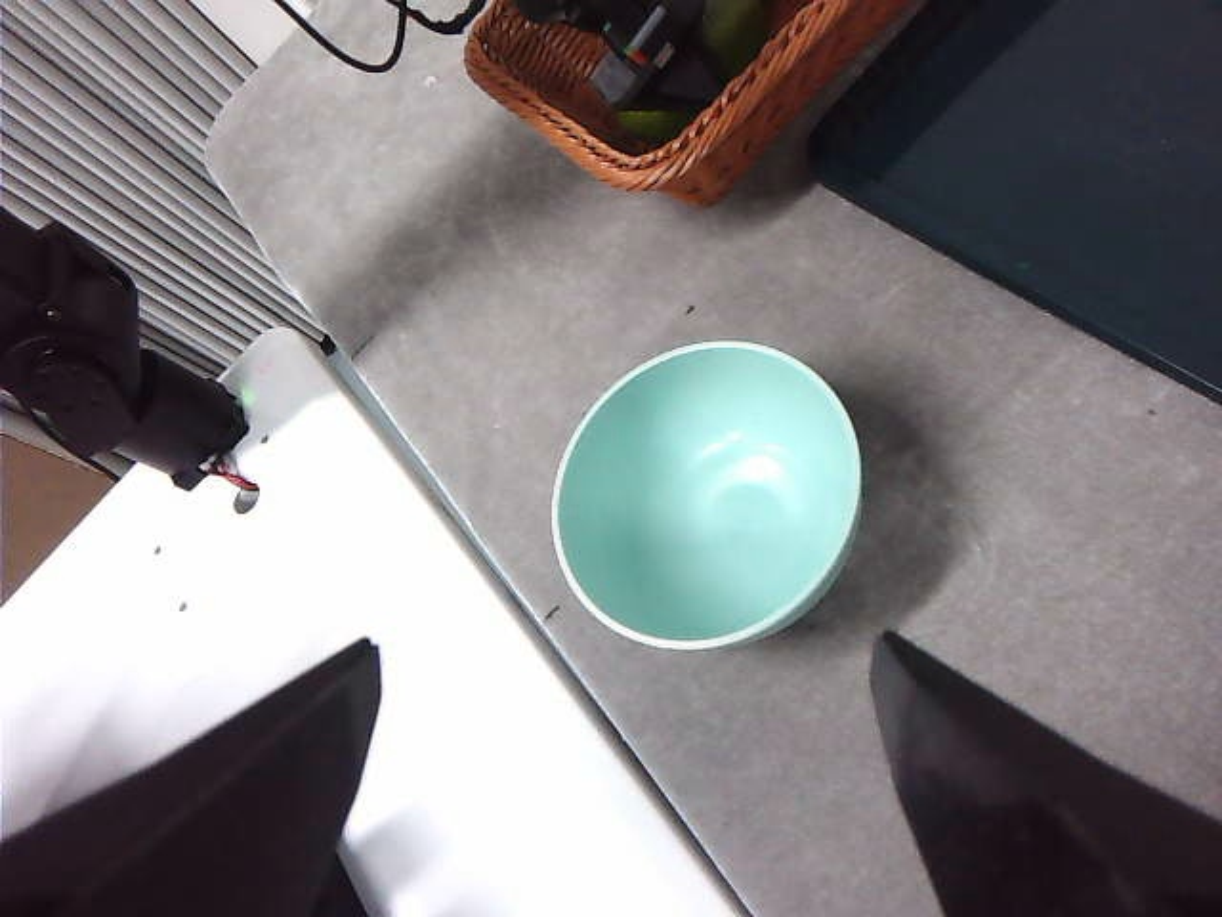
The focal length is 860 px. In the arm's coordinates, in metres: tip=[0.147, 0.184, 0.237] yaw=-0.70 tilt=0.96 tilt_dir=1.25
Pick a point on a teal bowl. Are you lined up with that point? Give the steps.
Teal bowl: pixel (707, 491)
Where the gripper would land if it went straight down: (919, 813)
Gap right in the image: about -0.066 m
Gap up in the image: about 0.130 m
Image right, in the arm's axes = (cos(yaw), sin(yaw)) = (cos(-0.70), sin(-0.70)) = (0.765, -0.644)
Image up, in the arm's axes = (-sin(yaw), cos(yaw)) = (0.644, 0.765)
Move = gap right * image right + gap up * image up = -0.066 * (0.765, -0.644) + 0.130 * (0.644, 0.765) = (0.033, 0.142) m
New position = tip + move = (0.147, 0.184) + (0.033, 0.142) = (0.180, 0.326) m
Distance to move = sqrt(0.033^2 + 0.142^2) = 0.146 m
Lined up (within 0.02 m)? 0.146 >= 0.02, so no
